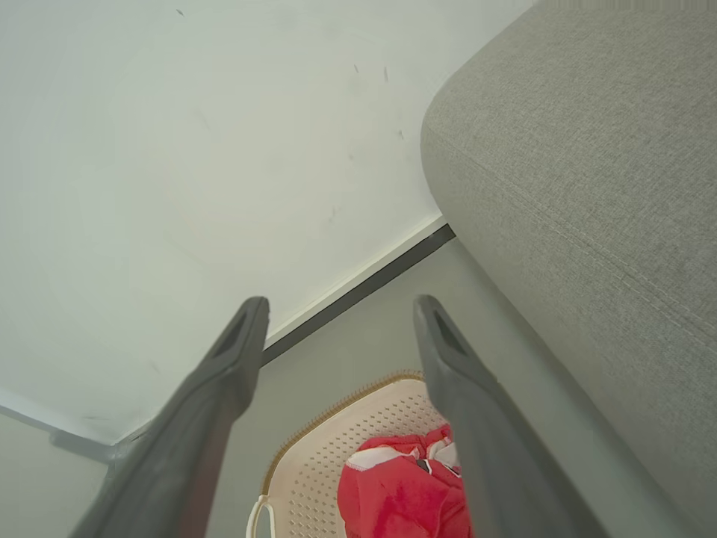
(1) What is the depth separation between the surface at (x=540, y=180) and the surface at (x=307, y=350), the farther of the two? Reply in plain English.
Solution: 22.3 in farther.
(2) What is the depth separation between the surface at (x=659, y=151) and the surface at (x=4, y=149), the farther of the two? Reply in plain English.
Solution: 13.4 in farther.
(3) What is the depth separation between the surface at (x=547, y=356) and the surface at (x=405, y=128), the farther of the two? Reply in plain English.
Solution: 5.1 in farther.
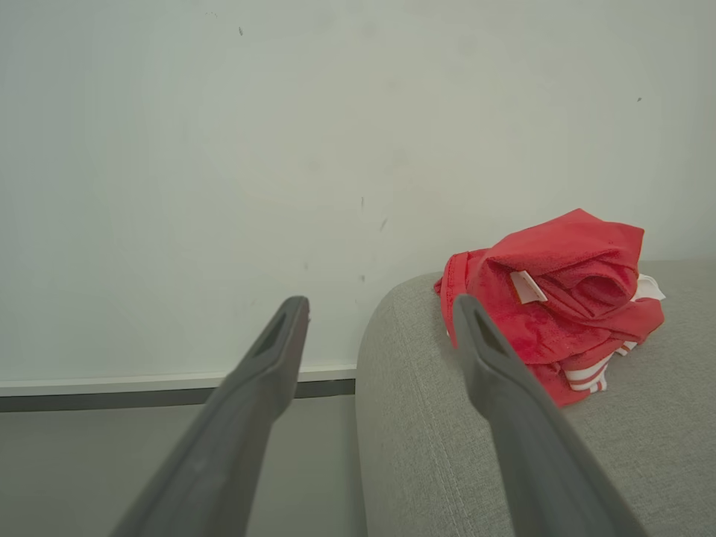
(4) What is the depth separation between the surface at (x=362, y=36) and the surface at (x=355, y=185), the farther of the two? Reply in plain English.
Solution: 2.8 in farther.
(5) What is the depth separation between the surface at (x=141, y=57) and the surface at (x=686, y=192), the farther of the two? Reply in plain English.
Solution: 3.7 in farther.
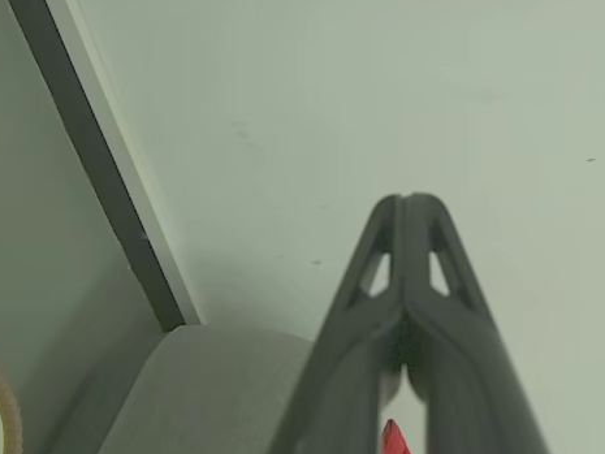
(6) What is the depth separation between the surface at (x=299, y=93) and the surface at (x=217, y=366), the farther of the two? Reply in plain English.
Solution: 3.9 in farther.
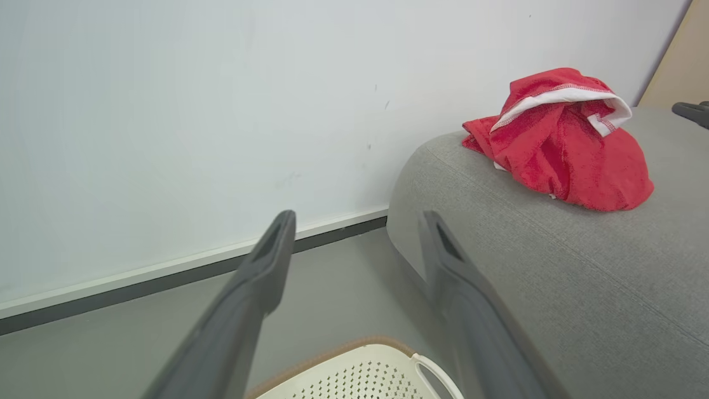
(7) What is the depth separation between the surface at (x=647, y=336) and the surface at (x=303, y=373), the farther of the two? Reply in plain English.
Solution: 3.5 in farther.
